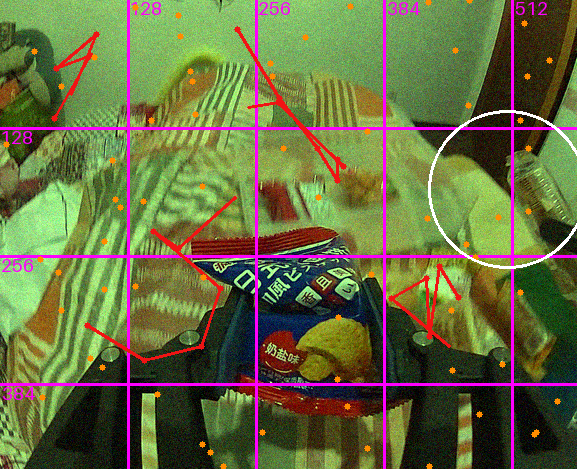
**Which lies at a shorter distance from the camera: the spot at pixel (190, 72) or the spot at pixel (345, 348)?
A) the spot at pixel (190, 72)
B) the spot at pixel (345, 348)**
B) the spot at pixel (345, 348)

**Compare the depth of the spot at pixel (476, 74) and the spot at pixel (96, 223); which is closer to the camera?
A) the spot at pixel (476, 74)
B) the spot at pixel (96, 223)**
B) the spot at pixel (96, 223)

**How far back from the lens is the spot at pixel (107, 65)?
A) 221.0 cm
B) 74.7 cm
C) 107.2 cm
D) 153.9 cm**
C) 107.2 cm

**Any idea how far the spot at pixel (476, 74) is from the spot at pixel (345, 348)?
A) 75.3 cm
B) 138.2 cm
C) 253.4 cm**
C) 253.4 cm

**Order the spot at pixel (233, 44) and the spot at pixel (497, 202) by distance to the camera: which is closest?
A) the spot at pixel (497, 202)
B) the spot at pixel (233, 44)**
A) the spot at pixel (497, 202)

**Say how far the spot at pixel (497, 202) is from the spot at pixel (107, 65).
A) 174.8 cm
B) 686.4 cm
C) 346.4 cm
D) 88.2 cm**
A) 174.8 cm

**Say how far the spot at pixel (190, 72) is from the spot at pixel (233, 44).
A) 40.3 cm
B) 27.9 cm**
B) 27.9 cm

